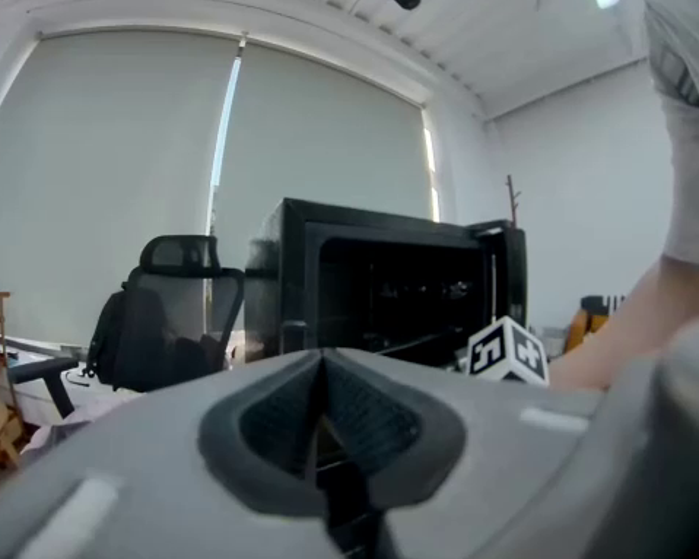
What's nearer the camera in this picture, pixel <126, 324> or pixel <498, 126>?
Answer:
In the comparison between pixel <126, 324> and pixel <498, 126>, the closer to the camera is pixel <126, 324>.
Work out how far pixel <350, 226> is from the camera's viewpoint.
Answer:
The distance between the lens and pixel <350, 226> is 0.21 m.
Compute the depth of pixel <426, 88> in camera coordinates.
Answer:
Relative to the camera, pixel <426, 88> sits at a depth of 1.51 m.
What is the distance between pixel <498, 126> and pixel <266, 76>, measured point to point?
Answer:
The 3D distance between pixel <498, 126> and pixel <266, 76> comes to 2.65 m.
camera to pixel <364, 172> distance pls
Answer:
From where the picture was taken, pixel <364, 172> is about 1.43 m away.
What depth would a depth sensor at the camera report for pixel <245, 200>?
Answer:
Relative to the camera, pixel <245, 200> sits at a depth of 1.04 m.
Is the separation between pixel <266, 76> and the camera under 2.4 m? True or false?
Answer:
True
